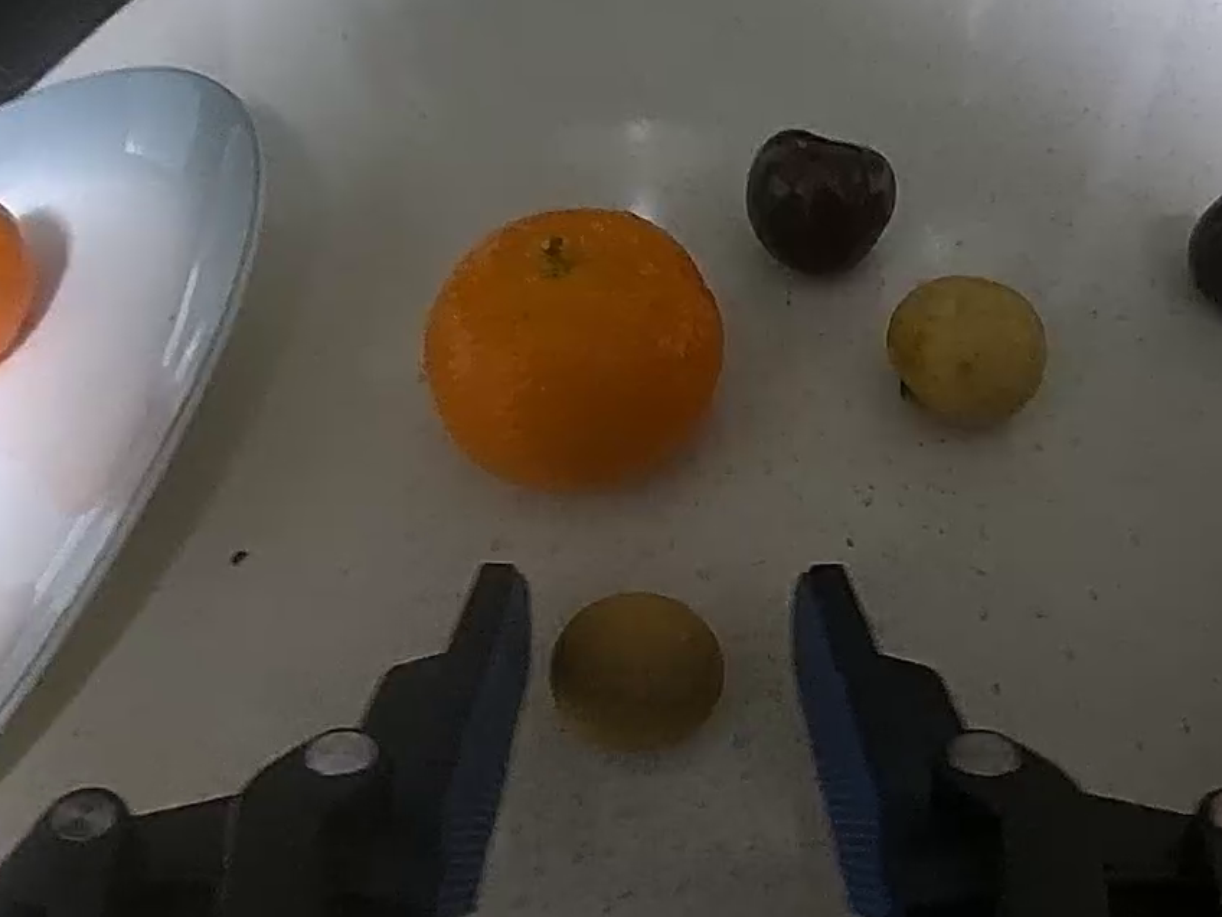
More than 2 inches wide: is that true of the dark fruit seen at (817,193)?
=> nope
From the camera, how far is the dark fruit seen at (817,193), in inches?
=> Close to 6.3 inches.
